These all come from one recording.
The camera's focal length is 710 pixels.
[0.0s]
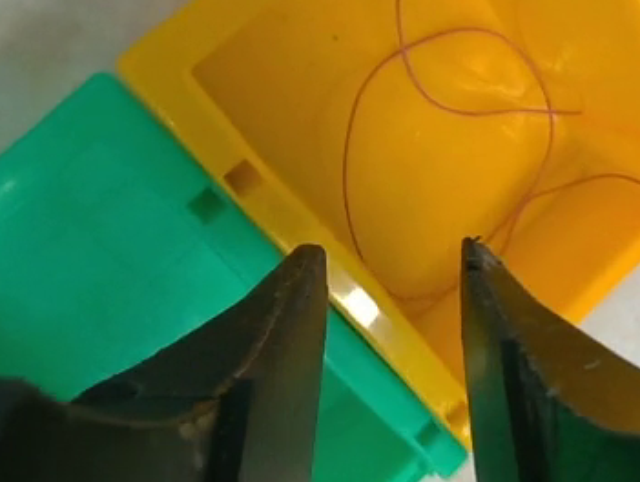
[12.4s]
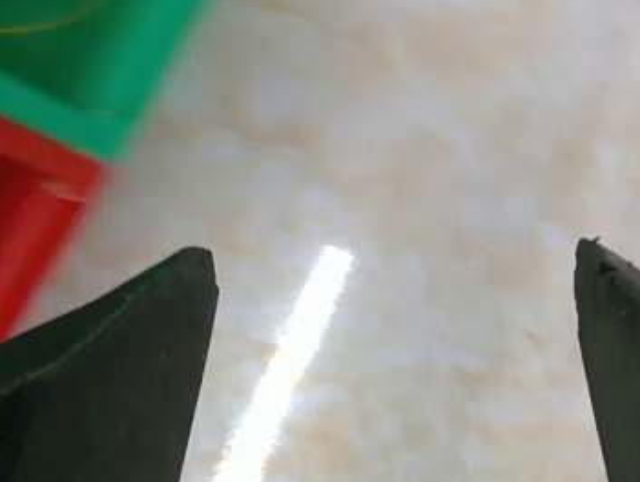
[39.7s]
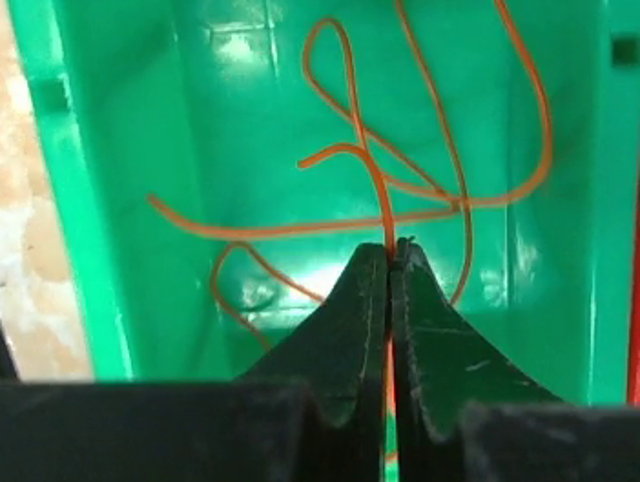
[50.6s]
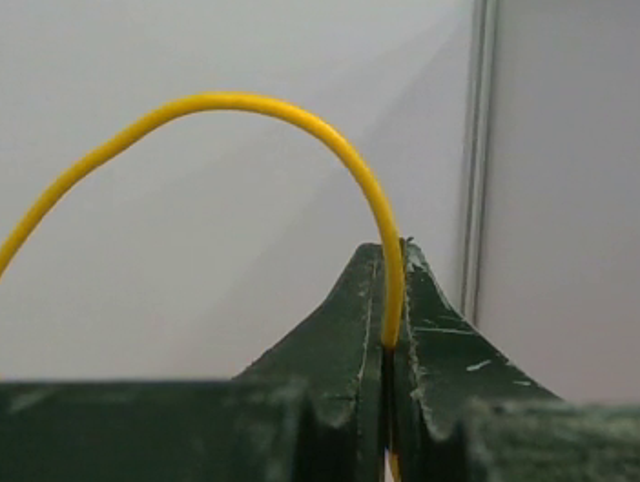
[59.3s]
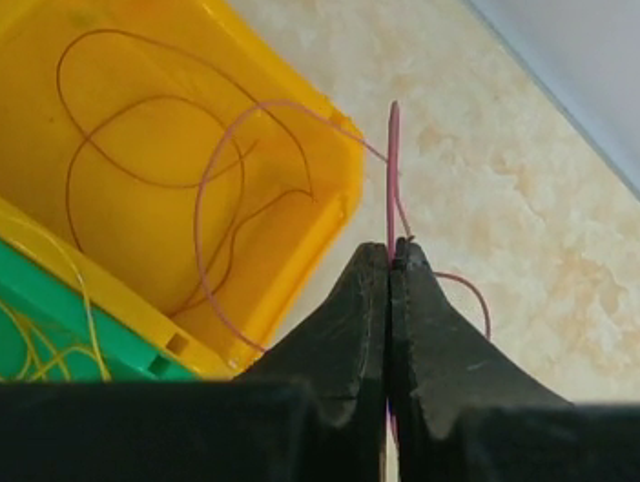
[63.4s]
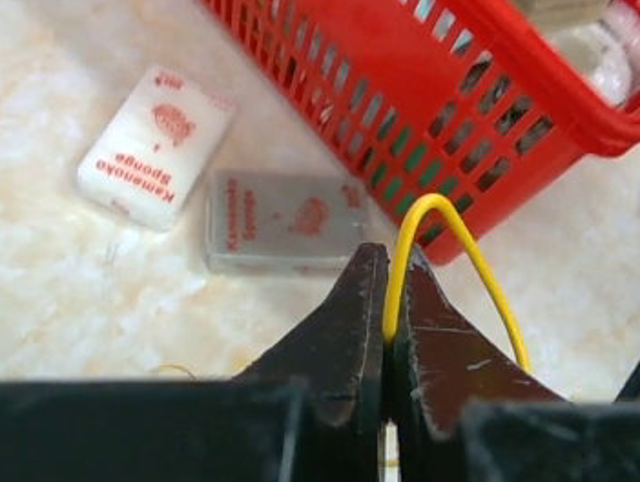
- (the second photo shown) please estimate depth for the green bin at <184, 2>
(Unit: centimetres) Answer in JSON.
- {"answer_cm": 26.3}
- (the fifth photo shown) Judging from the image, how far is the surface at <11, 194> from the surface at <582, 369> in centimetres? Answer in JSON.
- {"answer_cm": 38.8}
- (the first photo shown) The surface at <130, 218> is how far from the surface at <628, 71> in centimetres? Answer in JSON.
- {"answer_cm": 16.1}
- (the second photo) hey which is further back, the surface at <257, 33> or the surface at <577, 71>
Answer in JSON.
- {"answer": "surface at <577, 71>"}
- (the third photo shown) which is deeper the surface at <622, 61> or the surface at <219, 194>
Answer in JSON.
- {"answer": "surface at <219, 194>"}
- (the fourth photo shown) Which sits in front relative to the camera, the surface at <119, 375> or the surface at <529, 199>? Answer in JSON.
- {"answer": "surface at <119, 375>"}
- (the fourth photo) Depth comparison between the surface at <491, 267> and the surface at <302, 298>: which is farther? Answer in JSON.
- {"answer": "surface at <491, 267>"}
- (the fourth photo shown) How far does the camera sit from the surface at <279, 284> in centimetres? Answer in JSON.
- {"answer_cm": 89.8}
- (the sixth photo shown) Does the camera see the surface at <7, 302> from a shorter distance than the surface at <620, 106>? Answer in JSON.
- {"answer": true}
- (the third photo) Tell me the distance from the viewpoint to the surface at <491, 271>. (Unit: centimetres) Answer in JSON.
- {"answer_cm": 24.0}
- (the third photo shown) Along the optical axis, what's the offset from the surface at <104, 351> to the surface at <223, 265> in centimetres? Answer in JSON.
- {"answer_cm": 7.9}
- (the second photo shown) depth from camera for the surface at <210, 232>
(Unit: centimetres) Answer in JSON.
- {"answer_cm": 32.2}
